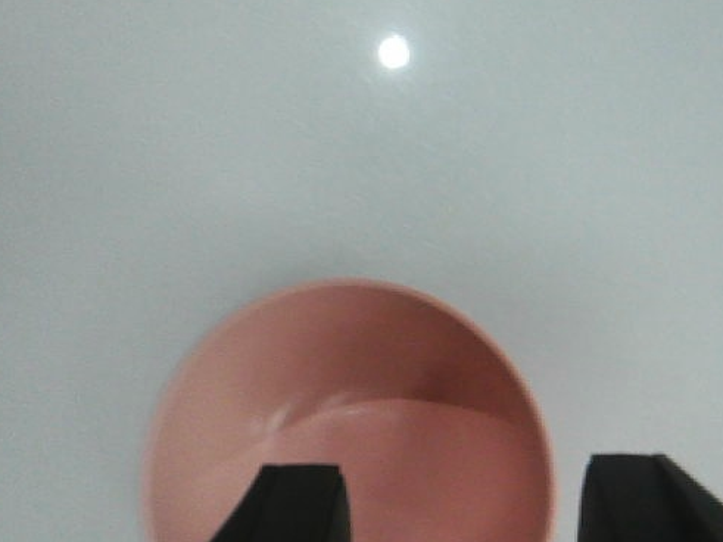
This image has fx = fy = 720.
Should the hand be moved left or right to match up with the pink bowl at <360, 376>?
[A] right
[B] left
B
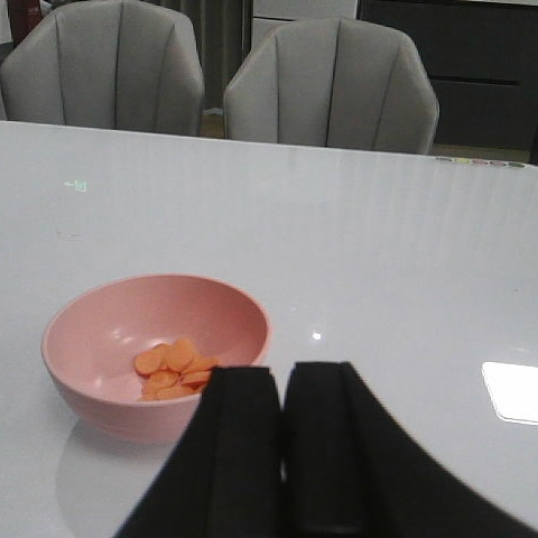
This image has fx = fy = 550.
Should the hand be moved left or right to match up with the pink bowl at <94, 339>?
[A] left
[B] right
A
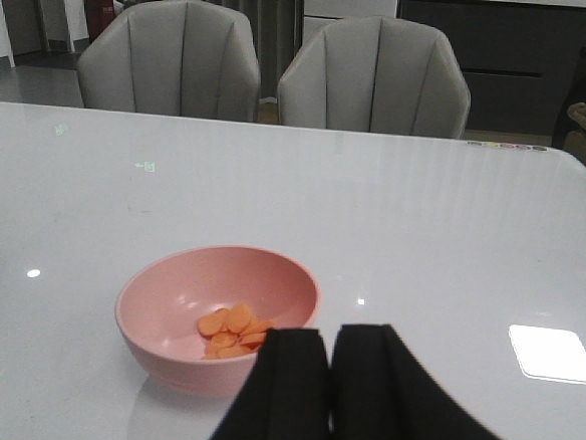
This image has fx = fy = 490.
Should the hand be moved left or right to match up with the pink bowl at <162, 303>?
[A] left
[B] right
A
